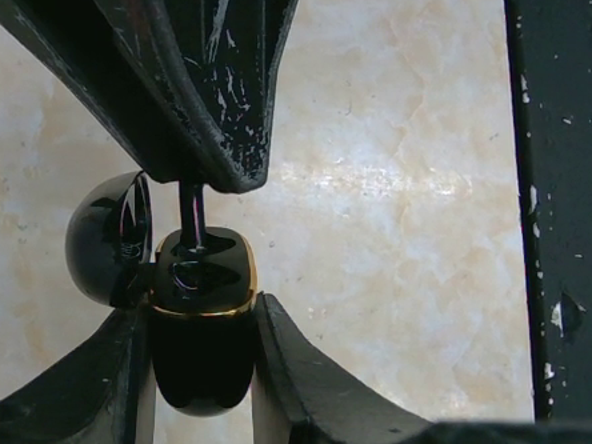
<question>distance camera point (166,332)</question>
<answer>From the lens, point (166,332) is about 10.9 cm away.</answer>
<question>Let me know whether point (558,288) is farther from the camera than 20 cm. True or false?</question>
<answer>True</answer>
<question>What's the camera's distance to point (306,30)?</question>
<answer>The distance from the camera to point (306,30) comes out to 33.8 cm.</answer>
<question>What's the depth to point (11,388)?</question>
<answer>The camera is separated from point (11,388) by 26.2 cm.</answer>
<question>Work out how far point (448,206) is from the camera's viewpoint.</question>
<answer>The camera depth at point (448,206) is 32.6 cm.</answer>
